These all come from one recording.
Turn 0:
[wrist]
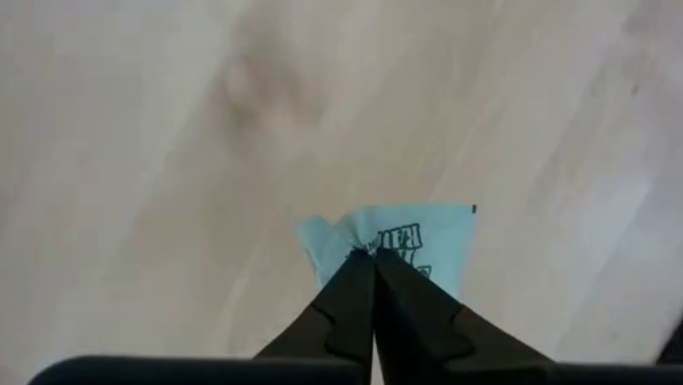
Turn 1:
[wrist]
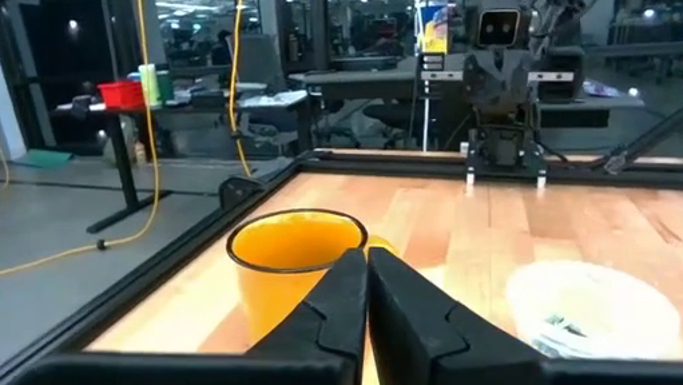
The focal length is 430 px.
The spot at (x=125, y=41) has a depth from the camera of 393.1 centimetres.
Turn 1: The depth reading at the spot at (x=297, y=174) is 82.9 centimetres.
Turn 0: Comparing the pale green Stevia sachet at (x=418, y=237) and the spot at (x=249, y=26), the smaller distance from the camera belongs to the pale green Stevia sachet at (x=418, y=237).
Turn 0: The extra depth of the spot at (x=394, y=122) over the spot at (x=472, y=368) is 14.9 centimetres.
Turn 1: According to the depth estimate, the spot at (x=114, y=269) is 229.6 centimetres from the camera.
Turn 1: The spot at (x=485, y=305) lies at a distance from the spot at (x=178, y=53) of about 399.9 centimetres.
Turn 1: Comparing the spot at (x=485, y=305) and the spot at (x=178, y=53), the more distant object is the spot at (x=178, y=53).
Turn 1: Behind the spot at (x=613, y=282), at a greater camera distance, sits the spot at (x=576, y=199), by 30.0 centimetres.
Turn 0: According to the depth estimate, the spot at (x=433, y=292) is 7.9 centimetres from the camera.
